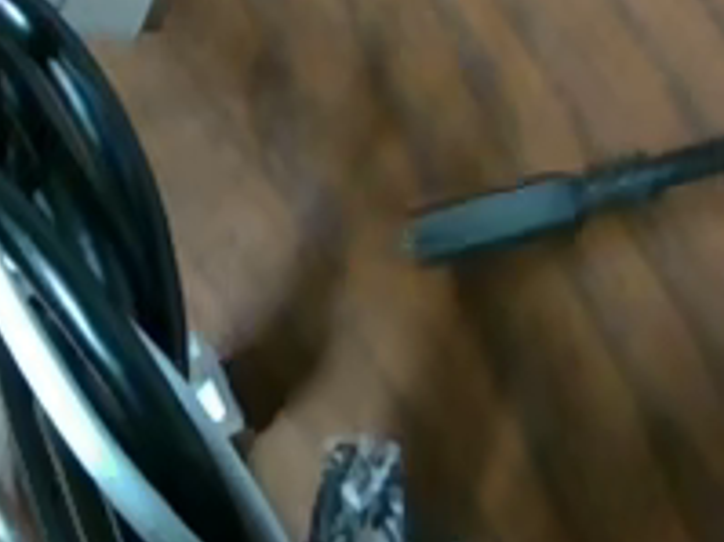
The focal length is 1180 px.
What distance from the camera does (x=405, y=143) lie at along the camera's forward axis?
0.19m

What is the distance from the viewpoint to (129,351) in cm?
9.4

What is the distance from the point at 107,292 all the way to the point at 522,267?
0.11 meters

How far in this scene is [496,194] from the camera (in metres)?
0.19

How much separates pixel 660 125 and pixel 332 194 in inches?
2.06

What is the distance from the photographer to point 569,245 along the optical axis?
19.5 centimetres

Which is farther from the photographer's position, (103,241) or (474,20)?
(474,20)

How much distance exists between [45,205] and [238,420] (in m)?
0.09

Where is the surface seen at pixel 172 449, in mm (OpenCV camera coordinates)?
(-15, 14, 94)

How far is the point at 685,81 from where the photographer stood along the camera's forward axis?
0.20m

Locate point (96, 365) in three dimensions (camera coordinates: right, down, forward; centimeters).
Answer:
(-2.1, 0.8, 9.4)

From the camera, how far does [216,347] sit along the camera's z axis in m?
0.19

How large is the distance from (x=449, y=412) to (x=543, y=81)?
2.15 inches

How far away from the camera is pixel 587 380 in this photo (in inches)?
7.60

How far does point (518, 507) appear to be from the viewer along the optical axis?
0.19 metres

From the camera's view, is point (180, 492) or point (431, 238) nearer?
point (180, 492)

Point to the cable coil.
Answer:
(45, 289)
